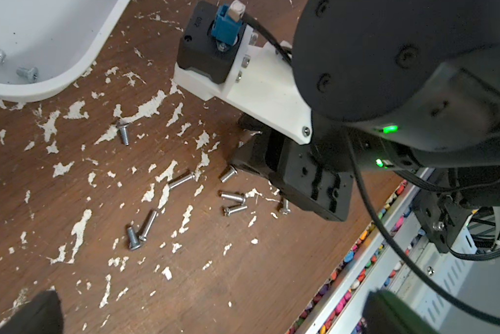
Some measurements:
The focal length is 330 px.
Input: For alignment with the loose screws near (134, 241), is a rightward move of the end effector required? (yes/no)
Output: No
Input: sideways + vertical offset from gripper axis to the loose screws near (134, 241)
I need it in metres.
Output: Left by 0.06 metres, then down by 0.10 metres
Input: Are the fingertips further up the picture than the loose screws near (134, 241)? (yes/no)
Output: No
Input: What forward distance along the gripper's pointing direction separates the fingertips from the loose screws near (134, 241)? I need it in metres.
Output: Approximately 0.12 metres
